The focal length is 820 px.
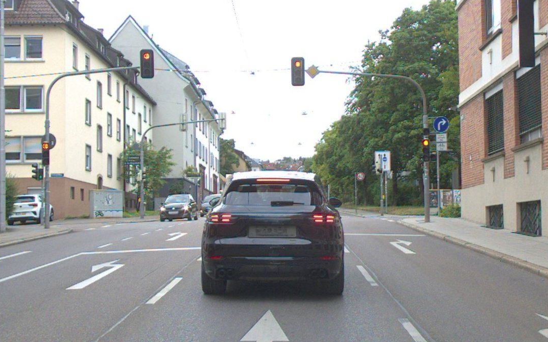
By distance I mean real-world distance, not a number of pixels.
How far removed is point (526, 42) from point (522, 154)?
3.69m

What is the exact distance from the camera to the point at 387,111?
2199 inches

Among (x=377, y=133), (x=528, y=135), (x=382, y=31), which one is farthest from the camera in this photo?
(x=377, y=133)

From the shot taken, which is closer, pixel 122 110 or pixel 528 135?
pixel 528 135

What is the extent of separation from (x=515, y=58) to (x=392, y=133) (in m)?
30.1

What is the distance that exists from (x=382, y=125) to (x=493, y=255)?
1509 inches

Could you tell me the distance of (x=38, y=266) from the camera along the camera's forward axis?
17079 mm

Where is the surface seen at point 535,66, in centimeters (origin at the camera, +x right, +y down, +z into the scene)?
(717, -274, 2232)

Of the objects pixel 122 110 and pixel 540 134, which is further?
pixel 122 110

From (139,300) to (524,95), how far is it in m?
16.1

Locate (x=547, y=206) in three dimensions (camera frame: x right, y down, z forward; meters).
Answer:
(7.09, 0.87, 21.08)

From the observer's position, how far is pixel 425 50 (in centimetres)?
5794

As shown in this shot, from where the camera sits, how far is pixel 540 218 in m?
22.5

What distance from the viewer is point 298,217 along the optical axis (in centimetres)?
1053

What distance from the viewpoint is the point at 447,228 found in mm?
26474

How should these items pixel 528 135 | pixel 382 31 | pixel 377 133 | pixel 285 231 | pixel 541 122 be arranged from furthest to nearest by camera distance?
pixel 377 133
pixel 382 31
pixel 528 135
pixel 541 122
pixel 285 231

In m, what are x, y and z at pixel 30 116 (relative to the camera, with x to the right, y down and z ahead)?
(-14.47, -3.07, 49.93)

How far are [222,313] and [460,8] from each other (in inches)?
956

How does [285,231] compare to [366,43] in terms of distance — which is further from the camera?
[366,43]

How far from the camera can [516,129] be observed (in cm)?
2417

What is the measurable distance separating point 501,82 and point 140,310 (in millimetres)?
18806

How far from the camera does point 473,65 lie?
2960 centimetres

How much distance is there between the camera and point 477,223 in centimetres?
2835
